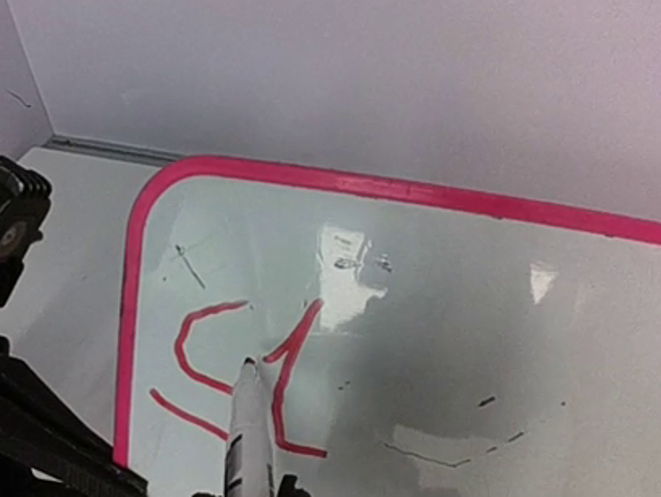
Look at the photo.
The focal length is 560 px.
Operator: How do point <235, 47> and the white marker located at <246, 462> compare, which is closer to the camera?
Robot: white marker located at <246, 462>
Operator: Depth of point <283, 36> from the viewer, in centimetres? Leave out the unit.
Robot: 50.2
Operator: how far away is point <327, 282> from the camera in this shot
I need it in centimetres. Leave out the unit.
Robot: 15.5
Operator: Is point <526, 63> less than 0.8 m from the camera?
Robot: Yes
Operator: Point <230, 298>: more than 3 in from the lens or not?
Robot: Yes
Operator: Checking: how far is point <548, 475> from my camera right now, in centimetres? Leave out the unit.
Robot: 14.4
